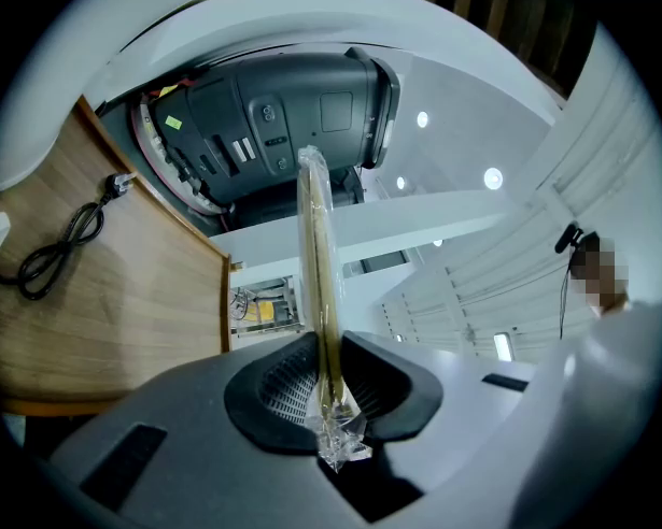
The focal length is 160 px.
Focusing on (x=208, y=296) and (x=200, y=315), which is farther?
(x=208, y=296)

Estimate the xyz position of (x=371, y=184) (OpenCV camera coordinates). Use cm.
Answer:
(130.5, -254.5, 473.1)

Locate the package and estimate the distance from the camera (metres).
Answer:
(317, 244), 0.110 metres

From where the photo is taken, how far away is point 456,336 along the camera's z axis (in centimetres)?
230.6

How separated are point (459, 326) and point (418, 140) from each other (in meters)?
4.214

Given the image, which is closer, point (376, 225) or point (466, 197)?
point (376, 225)

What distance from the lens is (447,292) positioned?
2.431 meters

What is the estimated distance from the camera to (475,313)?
1.937 metres

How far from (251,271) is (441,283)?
9.607ft

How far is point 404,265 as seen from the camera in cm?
506.8

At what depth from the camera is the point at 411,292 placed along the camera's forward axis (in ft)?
11.005

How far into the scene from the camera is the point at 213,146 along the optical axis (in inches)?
17.29

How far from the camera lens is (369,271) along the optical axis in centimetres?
518.5

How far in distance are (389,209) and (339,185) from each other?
393 mm

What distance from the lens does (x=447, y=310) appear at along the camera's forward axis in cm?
247.5

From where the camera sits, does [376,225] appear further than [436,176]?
No

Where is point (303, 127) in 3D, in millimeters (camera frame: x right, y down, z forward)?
(-105, -516, 491)

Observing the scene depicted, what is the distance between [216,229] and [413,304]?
3.747 m
